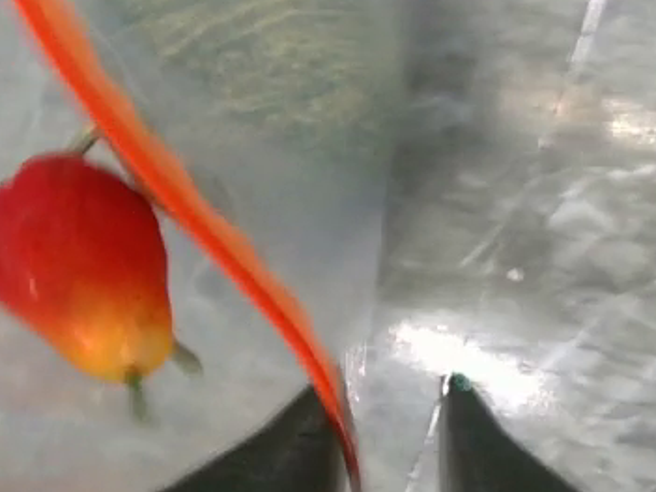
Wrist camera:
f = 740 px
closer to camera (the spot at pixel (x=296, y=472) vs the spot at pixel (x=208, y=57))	The spot at pixel (x=296, y=472).
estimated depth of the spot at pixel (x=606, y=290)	10.9 in.
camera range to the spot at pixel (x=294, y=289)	13.6 in.
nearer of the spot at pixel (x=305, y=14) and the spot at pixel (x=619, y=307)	The spot at pixel (x=619, y=307).
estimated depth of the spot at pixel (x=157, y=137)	15.1 in.
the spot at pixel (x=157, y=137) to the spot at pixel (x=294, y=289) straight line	4.2 in.
